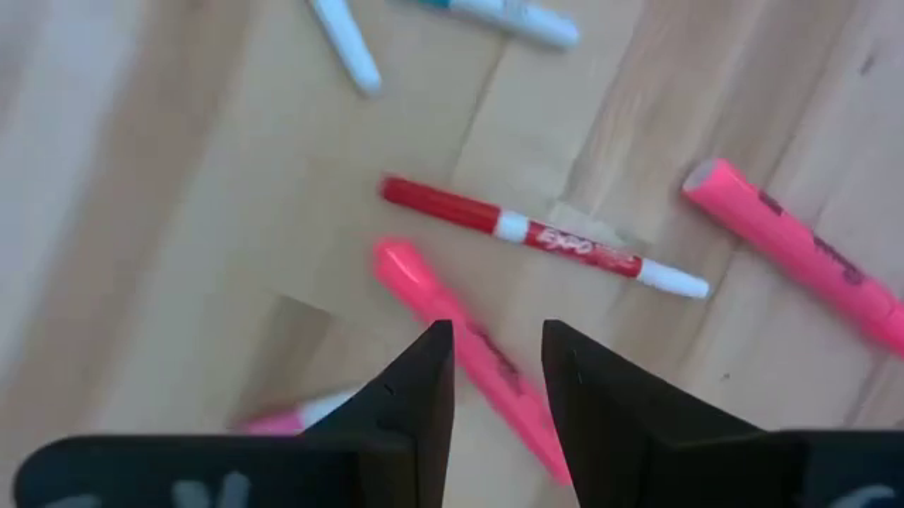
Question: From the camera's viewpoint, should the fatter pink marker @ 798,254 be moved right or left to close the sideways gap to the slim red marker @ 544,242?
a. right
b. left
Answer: b.

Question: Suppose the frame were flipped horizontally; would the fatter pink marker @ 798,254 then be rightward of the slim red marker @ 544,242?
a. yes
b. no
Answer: b.

